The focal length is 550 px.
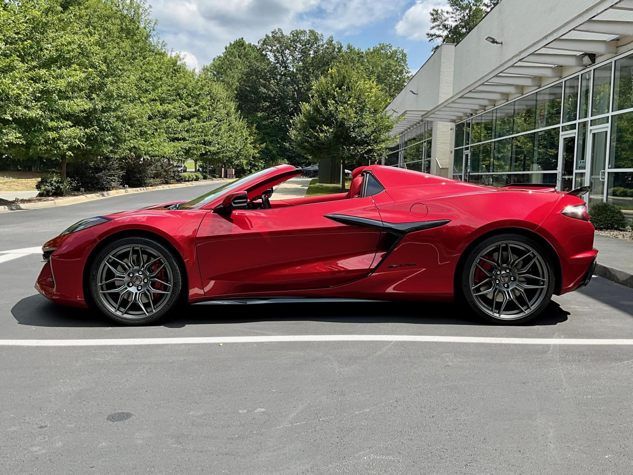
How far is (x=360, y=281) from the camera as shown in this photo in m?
4.55

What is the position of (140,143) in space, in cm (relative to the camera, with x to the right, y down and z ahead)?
(-907, -485, 2820)

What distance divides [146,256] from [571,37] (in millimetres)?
11709

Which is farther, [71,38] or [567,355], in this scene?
[71,38]

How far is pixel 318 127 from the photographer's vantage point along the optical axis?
26.6 meters

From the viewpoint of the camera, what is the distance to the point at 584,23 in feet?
35.2

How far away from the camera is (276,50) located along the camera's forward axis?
248ft

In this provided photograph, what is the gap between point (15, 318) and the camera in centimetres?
479

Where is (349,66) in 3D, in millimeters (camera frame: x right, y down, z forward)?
(1662, -8654, 27766)

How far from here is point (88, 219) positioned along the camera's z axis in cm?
484

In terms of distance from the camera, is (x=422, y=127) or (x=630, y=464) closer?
(x=630, y=464)

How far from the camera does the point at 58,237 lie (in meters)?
4.68

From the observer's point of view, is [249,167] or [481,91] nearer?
[481,91]

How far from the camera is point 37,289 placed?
15.6 ft

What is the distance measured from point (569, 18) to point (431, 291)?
14.0 meters

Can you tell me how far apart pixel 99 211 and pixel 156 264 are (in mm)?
13669

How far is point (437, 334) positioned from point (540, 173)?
517 inches

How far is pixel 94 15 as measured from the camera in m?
36.4

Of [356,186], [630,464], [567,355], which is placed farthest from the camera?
[356,186]

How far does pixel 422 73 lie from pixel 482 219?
33.9 m

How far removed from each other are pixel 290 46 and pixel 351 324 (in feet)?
246

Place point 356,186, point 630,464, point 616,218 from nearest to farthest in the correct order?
point 630,464
point 356,186
point 616,218

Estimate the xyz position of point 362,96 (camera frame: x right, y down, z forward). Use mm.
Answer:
(2253, -6938, 26891)
